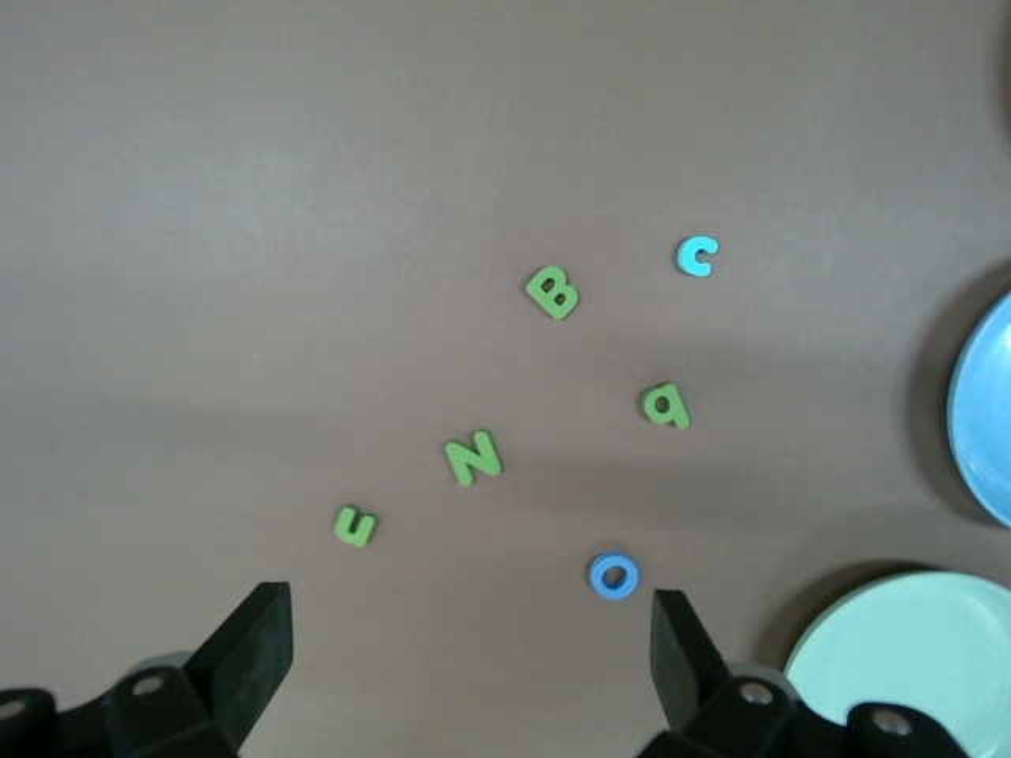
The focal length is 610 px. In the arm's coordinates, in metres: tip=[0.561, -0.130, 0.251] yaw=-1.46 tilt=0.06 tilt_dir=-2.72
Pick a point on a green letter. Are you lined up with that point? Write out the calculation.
Green letter: at (548, 288)
Spot straight below the gripper: (489, 425)
Gap right in the picture ≈ 0.041 m
Gap up in the picture ≈ 0.091 m
Picture right, in the arm's axes = (cos(yaw), sin(yaw)) = (cos(-1.46), sin(-1.46)) = (0.111, -0.994)
Picture up, in the arm's axes = (-sin(yaw), cos(yaw)) = (0.994, 0.111)
Move = gap right · picture right + gap up · picture up = 0.041 · (0.111, -0.994) + 0.091 · (0.994, 0.111) = (0.095, -0.031) m
Goal = tip + move = (0.561, -0.130) + (0.095, -0.031) = (0.656, -0.161) m
Distance to move = √(0.095² + (-0.031)²) = 0.100 m
Lined up (within 0.02 m)? 0.100 ≥ 0.02, so no
